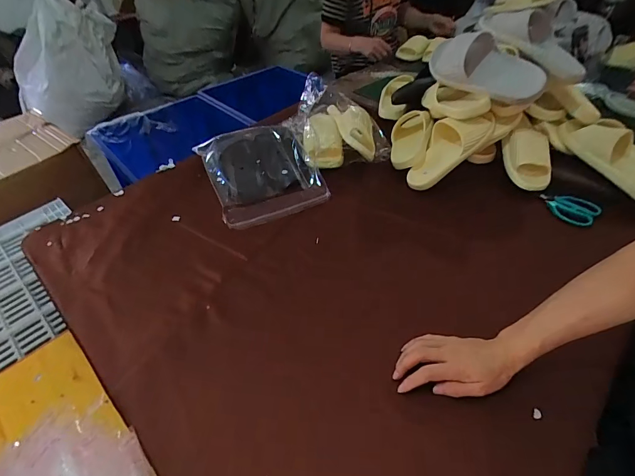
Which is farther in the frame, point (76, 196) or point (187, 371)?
point (76, 196)

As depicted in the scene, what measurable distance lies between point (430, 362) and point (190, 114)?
147.2cm

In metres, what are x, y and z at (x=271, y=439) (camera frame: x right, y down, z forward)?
(-0.070, 0.309, 0.535)

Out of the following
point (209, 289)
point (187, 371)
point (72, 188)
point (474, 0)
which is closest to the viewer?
point (187, 371)

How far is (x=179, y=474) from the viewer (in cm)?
49.3

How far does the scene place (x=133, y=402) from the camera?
509 millimetres

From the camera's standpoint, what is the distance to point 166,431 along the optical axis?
511mm

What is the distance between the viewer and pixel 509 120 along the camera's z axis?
792mm

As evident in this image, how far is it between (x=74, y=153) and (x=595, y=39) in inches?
71.95

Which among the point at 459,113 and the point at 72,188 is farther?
the point at 72,188

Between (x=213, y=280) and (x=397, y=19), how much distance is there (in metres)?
1.770

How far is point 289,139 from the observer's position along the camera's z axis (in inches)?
36.13

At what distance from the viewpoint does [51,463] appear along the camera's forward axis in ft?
1.221

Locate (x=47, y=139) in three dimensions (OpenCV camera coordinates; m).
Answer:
(-0.860, -0.312, 1.114)

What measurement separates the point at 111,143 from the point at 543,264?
1517 millimetres

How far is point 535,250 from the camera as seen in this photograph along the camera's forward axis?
0.697m

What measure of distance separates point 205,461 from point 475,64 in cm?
94.3

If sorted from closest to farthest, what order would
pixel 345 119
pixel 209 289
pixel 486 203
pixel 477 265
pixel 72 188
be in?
pixel 209 289 → pixel 477 265 → pixel 486 203 → pixel 345 119 → pixel 72 188

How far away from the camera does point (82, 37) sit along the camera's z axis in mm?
2168

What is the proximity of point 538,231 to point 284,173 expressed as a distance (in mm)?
572

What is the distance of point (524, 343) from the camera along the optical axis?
0.449 metres

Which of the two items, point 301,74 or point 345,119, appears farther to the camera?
point 301,74

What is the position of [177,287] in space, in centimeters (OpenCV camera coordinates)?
(-25.8, 9.1, 64.3)
